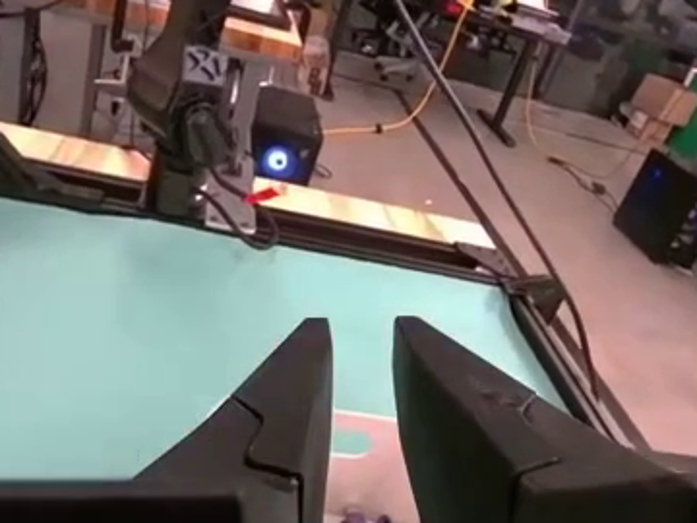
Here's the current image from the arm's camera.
What's the camera depth reading for the point at [239, 188] (cm)?
Answer:
64
Estimate the true distance between the point at [521, 6] and the point at [546, 80]. I need it in cm.
Answer:
120
The point at [204, 121] from the point at [287, 281], distance (cm)?
Answer:
16
Which has the larger distance to the camera, the point at [204, 121] or the point at [343, 111]?
Answer:
point at [343, 111]
Quick one: depth of the point at [287, 281] (cm)?
Answer:
58
Give the range difference of the point at [641, 82] relative to the point at [521, 6]. I need it in cm.
Answer:
111
